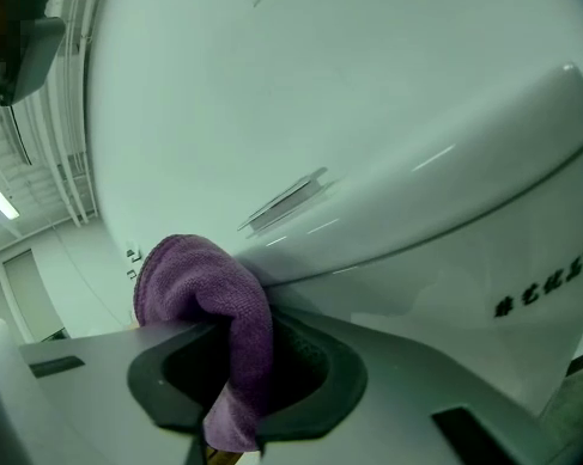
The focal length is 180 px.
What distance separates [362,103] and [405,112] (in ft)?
0.193

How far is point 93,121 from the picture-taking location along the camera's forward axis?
771 millimetres

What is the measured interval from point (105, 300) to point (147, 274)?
3785mm

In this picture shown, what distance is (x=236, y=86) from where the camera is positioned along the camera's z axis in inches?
10.53

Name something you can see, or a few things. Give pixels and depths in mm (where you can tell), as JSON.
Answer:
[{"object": "white toilet", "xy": [435, 236]}, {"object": "purple cloth", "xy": [201, 285], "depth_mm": 80}]

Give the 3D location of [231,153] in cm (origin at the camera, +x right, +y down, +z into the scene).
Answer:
(-12.3, -16.8, 34.5)

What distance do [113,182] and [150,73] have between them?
3.623 feet

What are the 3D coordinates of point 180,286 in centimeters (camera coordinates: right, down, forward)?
(-5.5, 2.9, 8.0)

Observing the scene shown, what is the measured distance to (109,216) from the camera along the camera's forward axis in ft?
5.187

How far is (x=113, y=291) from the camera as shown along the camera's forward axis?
7.104 ft

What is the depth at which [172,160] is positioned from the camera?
0.451m

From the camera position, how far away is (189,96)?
1.043ft

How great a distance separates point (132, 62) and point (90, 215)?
3.561 meters

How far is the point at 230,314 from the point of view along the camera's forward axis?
0.078 meters

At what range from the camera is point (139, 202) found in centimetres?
74.7

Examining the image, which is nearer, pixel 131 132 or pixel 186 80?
pixel 186 80

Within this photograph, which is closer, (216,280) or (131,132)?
(216,280)
